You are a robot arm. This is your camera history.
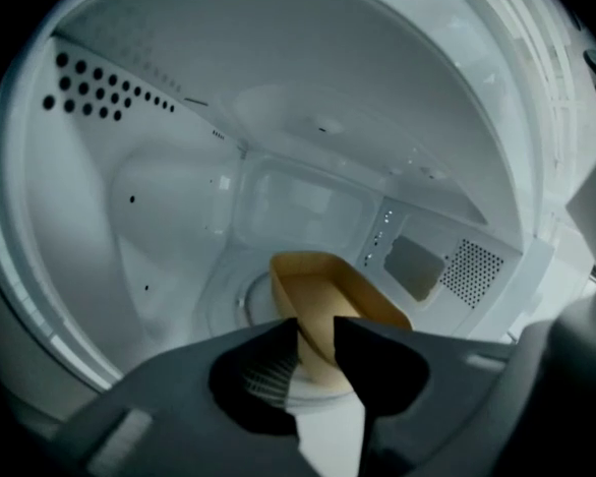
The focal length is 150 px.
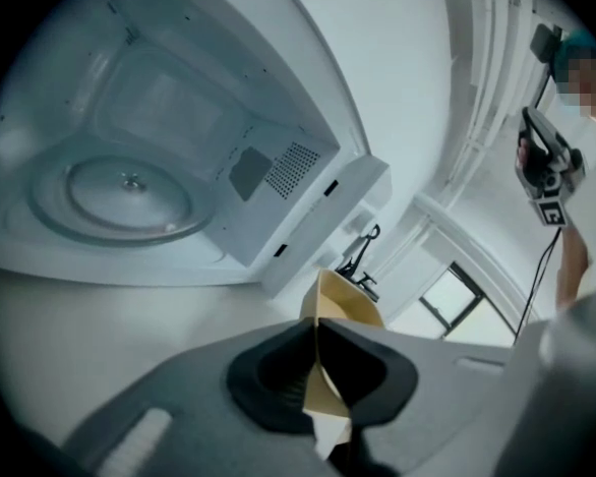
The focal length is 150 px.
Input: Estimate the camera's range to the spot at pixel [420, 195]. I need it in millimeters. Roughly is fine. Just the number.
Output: 2193
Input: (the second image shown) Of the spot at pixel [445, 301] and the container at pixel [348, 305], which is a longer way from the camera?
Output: spot at pixel [445, 301]
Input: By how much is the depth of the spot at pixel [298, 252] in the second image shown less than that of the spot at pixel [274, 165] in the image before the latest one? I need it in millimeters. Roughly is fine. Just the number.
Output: 49
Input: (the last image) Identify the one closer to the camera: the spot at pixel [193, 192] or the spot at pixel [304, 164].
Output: spot at pixel [304, 164]
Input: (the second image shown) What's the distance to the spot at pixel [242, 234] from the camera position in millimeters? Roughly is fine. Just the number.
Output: 232
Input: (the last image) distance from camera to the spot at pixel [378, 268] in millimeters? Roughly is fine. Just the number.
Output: 2790
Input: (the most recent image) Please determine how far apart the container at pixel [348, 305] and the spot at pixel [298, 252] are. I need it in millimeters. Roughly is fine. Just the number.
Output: 101
